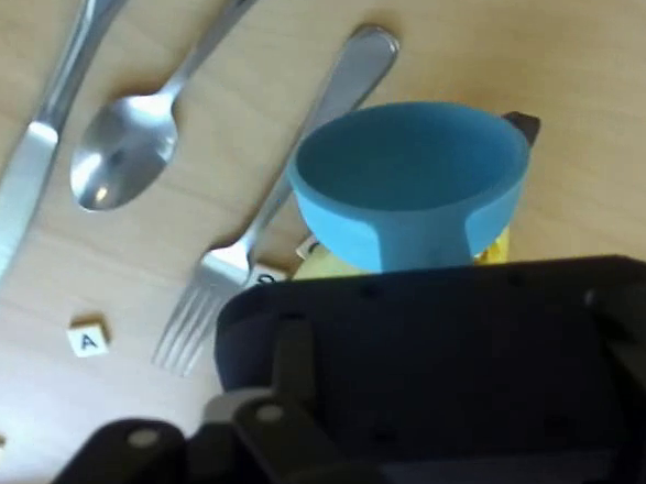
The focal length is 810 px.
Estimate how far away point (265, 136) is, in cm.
40.4
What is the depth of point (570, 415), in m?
0.142
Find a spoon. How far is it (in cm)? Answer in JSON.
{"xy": [129, 146], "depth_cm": 39.4}
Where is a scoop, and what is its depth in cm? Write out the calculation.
Position in the image: (409, 161)
Endpoints: (293, 195), (525, 177)
Span in pixels = √((525 - 293)² + (195 - 177)²) = 233 px
Actual span ≈ 6.1 cm
Depth = focal length · actual span / span in pixels = 810 · 6.1 / 233 = 21.2 cm
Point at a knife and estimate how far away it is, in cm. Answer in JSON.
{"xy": [35, 150], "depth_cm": 40.2}
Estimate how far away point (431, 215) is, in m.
0.201
